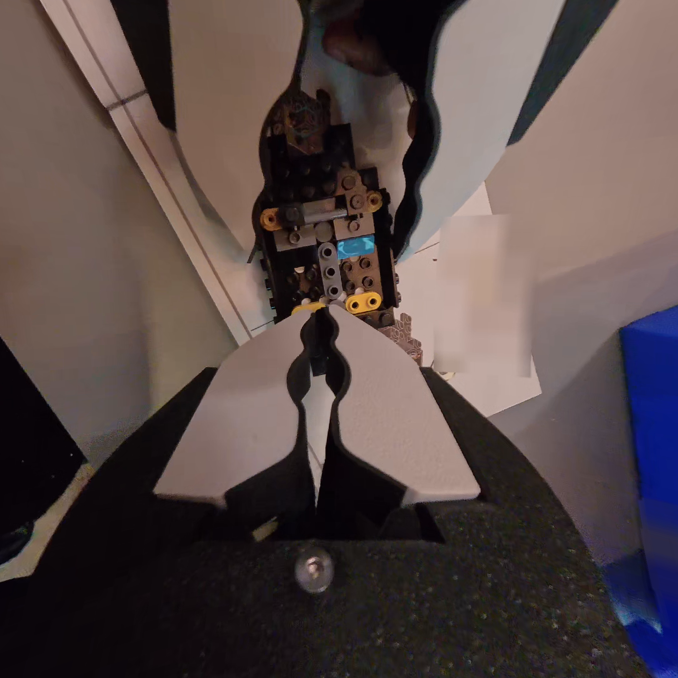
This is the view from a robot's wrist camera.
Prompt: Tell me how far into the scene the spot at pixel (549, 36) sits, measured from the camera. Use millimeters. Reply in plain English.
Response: From the viewpoint of this photo, the spot at pixel (549, 36) is 79 millimeters away.

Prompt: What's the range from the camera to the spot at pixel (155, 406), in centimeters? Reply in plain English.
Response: From the viewpoint of this photo, the spot at pixel (155, 406) is 15.1 centimeters away.

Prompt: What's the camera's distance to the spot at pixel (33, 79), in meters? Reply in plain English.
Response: The estimated depth of the spot at pixel (33, 79) from the camera is 0.112 meters.

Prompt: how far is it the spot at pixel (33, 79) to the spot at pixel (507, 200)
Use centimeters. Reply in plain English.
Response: The segment joining the spot at pixel (33, 79) and the spot at pixel (507, 200) has a length of 19.1 centimeters.

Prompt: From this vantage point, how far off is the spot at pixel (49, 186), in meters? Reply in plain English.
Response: The spot at pixel (49, 186) has a depth from the camera of 0.121 meters.

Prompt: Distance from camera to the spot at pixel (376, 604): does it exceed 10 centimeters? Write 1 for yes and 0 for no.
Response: 0

